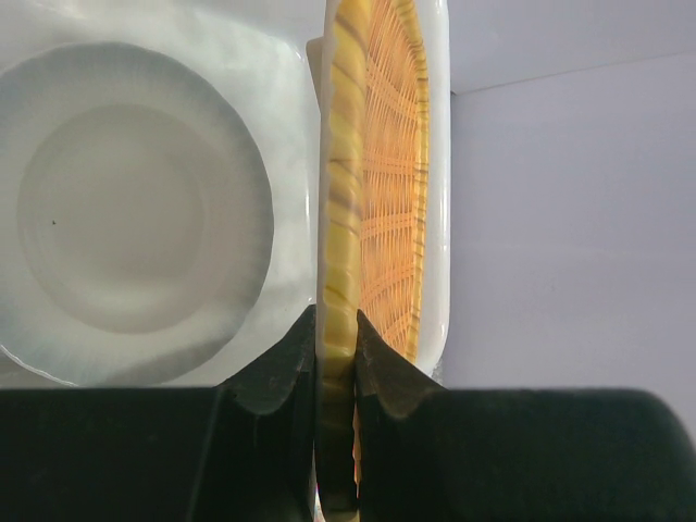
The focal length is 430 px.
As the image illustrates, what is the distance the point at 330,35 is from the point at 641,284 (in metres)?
0.615

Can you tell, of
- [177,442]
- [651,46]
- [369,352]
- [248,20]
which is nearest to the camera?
[177,442]

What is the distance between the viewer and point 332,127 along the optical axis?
0.099 meters

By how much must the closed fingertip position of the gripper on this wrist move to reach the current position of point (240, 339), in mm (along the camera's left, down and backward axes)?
(77, 41, -189)

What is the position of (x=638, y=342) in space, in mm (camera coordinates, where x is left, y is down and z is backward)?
(-404, 104, -568)

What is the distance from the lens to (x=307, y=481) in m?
0.087

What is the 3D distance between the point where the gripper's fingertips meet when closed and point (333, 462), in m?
0.058

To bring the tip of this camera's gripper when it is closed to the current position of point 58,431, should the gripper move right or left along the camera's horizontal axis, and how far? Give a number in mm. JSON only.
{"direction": "left", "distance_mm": 20}

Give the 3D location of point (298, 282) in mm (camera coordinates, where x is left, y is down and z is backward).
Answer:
(37, 16, -389)

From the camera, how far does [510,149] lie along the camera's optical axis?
63.2 cm

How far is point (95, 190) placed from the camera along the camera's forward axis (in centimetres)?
24.2

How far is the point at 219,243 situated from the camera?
11.21 inches

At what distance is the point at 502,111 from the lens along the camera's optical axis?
631 millimetres

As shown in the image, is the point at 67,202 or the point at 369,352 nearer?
the point at 369,352

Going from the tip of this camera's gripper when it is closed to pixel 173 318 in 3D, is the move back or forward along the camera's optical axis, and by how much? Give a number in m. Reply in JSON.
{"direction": "forward", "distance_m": 0.111}

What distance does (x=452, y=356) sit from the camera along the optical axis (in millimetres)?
725

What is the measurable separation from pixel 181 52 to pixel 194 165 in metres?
0.077

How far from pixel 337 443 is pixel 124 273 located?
204 millimetres

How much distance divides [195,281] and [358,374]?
206 millimetres

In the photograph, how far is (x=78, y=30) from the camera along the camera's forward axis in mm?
230

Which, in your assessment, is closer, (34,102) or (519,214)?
(34,102)

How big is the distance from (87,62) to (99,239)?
9.7 cm

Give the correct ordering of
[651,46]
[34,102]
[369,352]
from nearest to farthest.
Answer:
[369,352], [34,102], [651,46]

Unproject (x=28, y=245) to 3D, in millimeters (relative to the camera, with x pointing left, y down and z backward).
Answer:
(160, -10, -217)

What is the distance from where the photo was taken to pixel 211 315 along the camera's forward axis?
276mm

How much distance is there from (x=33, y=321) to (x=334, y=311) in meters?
0.201

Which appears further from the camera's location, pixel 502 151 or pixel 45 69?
pixel 502 151
